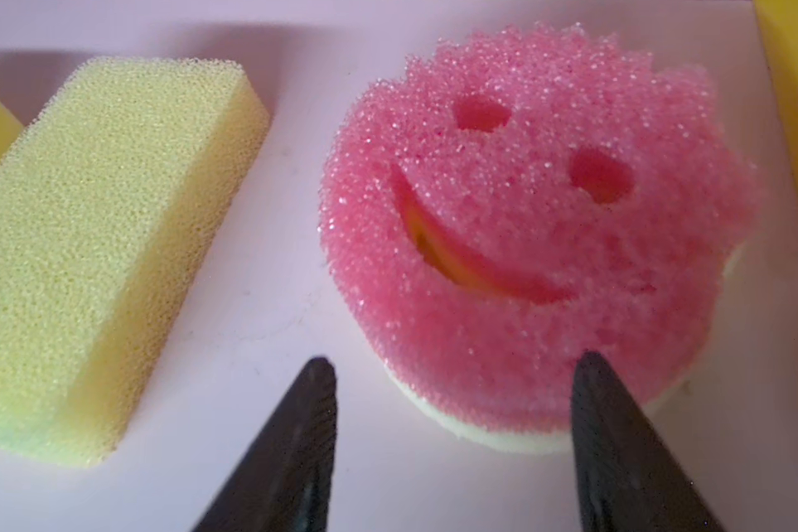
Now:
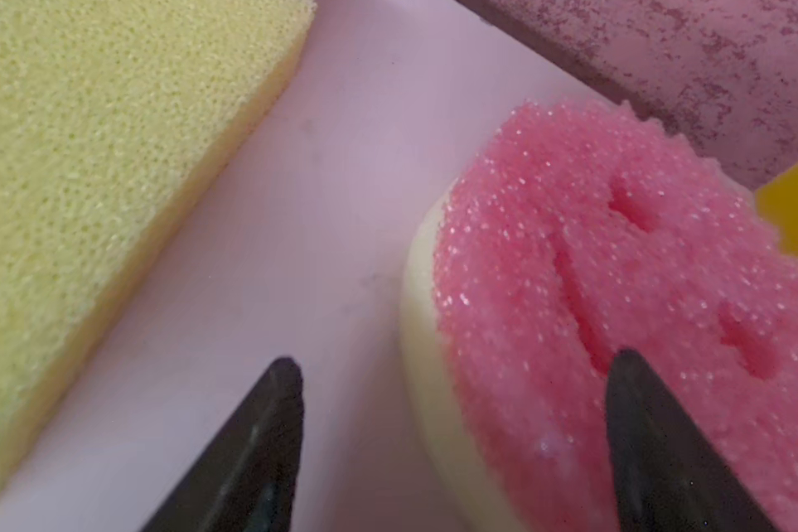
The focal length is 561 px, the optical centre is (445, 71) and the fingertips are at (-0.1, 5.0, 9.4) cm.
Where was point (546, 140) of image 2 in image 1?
[387, 105]
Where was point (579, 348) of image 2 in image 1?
[409, 257]
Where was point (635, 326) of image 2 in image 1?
[469, 217]
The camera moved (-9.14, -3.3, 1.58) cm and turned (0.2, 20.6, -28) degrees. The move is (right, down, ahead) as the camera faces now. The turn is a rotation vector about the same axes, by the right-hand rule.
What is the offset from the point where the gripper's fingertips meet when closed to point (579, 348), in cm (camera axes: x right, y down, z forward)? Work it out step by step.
Match in image 1: (409, 257)
Lens distortion: small
With the camera's turn undone = (409, 257) rotated by (-0.2, -20.6, 28) degrees = (101, 186)
Parallax in x = 101 - 579 = -478 px
Pixels from centre = 101 - 445 = -344 px
Depth = (focal length * move right - pixels from centre * move ahead) / parallax = (561 * (-9.14) - (-344) * 1.58) / (-478) = (-5127.54 - (-543.52)) / (-478) = -4584.02 / (-478) = 9.6 cm
Right of the camera ≈ 2.3 cm
Down from the camera ≈ 4.5 cm
Offset = (right, down, depth) - fingertips = (2.3, 4.5, 9.6) - (-0.1, 5.0, 9.4) = (2.4, -0.5, 0.2) cm
If I closed now, would that point be between the fingertips? maybe
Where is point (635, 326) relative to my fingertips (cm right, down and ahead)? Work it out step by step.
Match in image 1: (469, 217)
Lens distortion: small
With the camera's turn undone = (469, 217) rotated by (-0.2, -20.6, 28) degrees = (190, 172)
Parallax in x = 190 - 635 = -445 px
Pixels from centre = 190 - 445 = -255 px
Depth = (focal length * move right - pixels from centre * move ahead) / parallax = (561 * (-9.14) - (-255) * 1.58) / (-445) = (-5127.54 - (-402.9)) / (-445) = -4724.64 / (-445) = 10.6 cm
Right of the camera ≈ 3.6 cm
Down from the camera ≈ 4.5 cm
Offset = (right, down, depth) - fingertips = (3.6, 4.5, 10.6) - (-0.1, 5.0, 9.4) = (3.7, -0.5, 1.2) cm
If I closed now, would that point be between the fingertips? maybe
